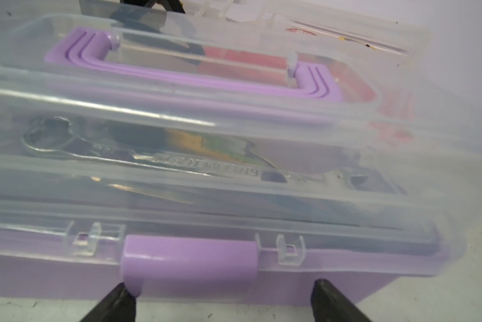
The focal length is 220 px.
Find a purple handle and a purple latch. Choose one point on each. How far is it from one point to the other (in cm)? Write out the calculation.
Purple handle: at (82, 50), depth ≈ 9.2 cm
Purple latch: at (176, 268), depth ≈ 7.5 cm
Difference in the image plane ≈ 9.1 cm
Depth difference = 9.2 − 7.5 = 1.7 cm
Total distance = √(difference in the image plane² + depth difference²) = √(9.1² + 1.7²) = 9.3 cm
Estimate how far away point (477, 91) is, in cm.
36.5
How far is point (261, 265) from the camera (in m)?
0.089
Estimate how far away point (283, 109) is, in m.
0.085
